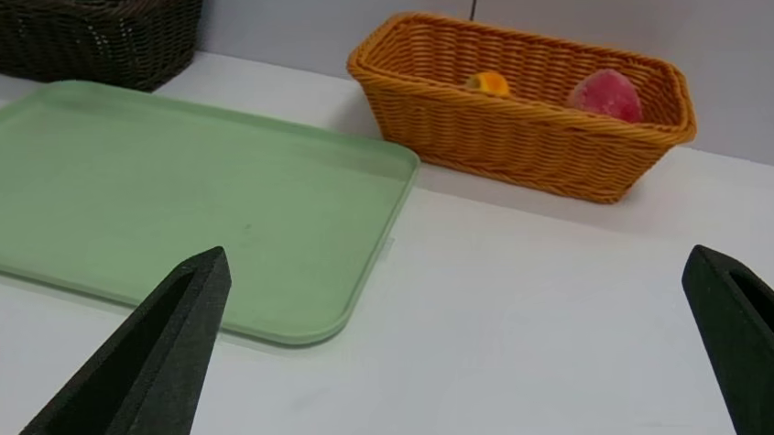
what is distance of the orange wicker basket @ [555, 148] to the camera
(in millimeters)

Approx. 495 mm.

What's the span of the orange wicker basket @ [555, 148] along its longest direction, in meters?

Approx. 0.269 m.

